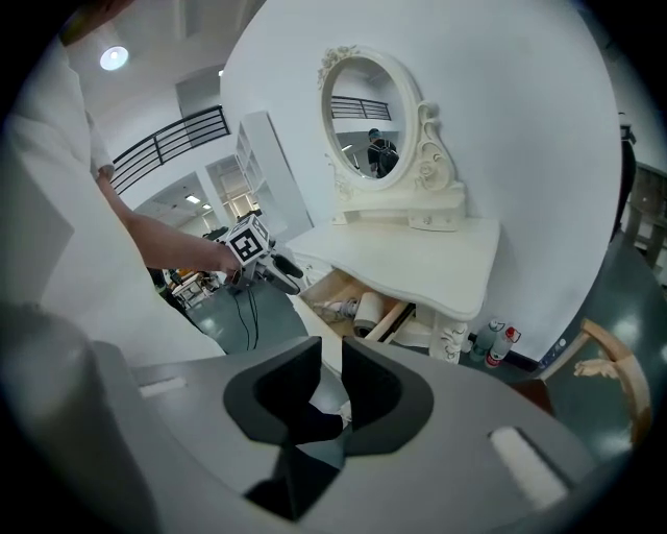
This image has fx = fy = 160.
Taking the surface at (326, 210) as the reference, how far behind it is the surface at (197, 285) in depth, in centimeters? 169.7 centimeters.
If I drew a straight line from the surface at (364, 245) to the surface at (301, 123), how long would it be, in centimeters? 104.6 centimeters.
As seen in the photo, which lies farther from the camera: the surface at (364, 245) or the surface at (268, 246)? The surface at (364, 245).
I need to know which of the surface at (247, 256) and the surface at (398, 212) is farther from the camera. The surface at (398, 212).
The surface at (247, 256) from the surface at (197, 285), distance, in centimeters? 401.2 centimeters.
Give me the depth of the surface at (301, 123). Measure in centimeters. 90.5 centimeters.
